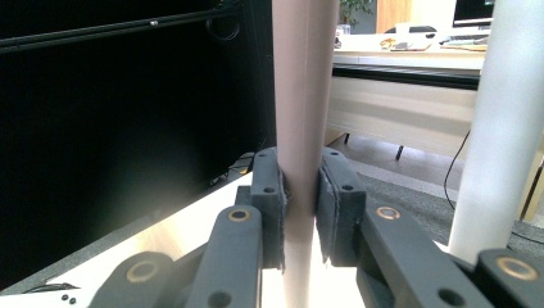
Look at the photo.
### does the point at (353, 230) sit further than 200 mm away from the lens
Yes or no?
no

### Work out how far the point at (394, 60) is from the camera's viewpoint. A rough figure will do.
1247 mm

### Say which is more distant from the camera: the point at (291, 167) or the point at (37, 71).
the point at (37, 71)

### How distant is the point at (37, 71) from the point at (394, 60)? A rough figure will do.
1428 mm

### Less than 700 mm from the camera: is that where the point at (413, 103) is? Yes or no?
no

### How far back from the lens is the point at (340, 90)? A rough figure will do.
1678 mm

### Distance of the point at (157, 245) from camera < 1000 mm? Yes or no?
yes

